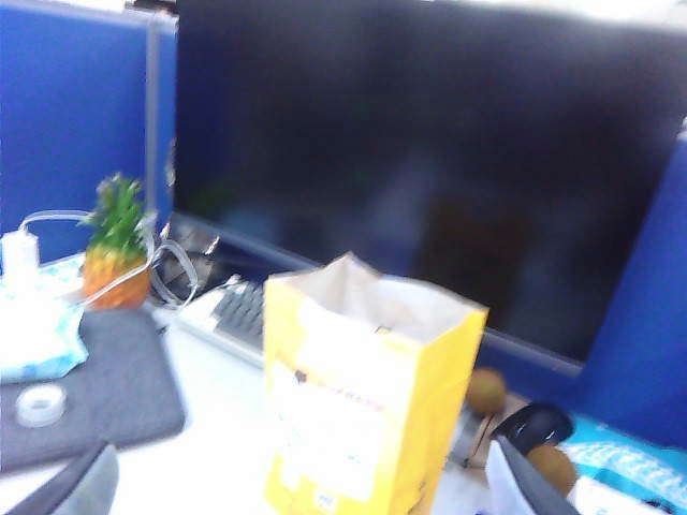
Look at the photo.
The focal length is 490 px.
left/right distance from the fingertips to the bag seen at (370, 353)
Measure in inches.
right: 0.8
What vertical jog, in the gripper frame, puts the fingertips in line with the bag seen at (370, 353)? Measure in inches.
down: 6.6
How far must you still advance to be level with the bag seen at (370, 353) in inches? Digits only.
8.2
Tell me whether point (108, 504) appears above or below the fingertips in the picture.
below
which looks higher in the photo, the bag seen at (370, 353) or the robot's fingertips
the bag seen at (370, 353)
